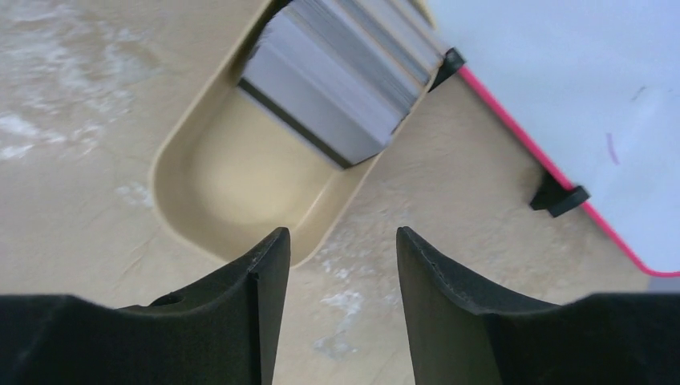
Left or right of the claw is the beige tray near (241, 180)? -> Left
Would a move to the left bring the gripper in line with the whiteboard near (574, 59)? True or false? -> False
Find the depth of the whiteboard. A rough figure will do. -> Approximately 22cm
